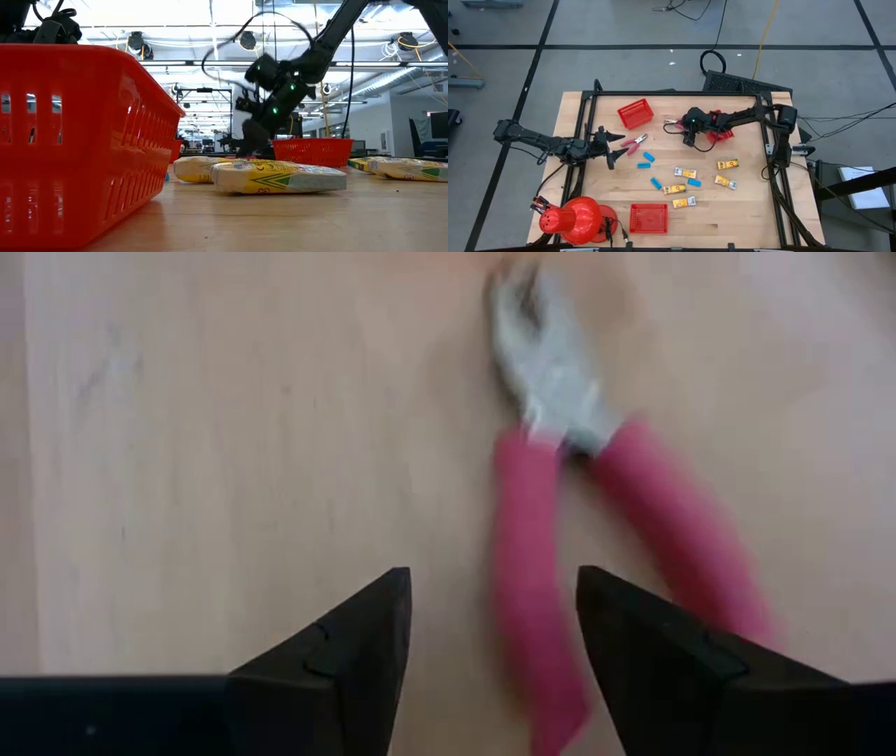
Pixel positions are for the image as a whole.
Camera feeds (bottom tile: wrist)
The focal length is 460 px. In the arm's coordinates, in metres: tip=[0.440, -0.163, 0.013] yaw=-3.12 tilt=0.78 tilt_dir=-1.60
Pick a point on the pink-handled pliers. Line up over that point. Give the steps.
Pink-handled pliers: at (528, 518)
Going straight down, the gripper lands at: (491, 589)
Error right in the image ≈ 0.009 m
Error up in the image ≈ 0.018 m
Image right, in the arm's axes = (cos(yaw), sin(yaw)) = (cos(-3.12), sin(-3.12)) = (-1.000, -0.022)
Image up, in the arm's axes = (-sin(yaw), cos(yaw)) = (0.022, -1.000)
Move = error right · image right + error up · image up = 0.009 · (-1.000, -0.022) + 0.018 · (0.022, -1.000) = (-0.009, -0.018) m
Goal = tip + move = (0.440, -0.163) + (-0.009, -0.018) = (0.431, -0.181) m
Length of the move = √((-0.009)² + (-0.018)²) = 0.02012 m
Lined up before the move (within 0.02 m)? 0.02012 ≥ 0.02, so no
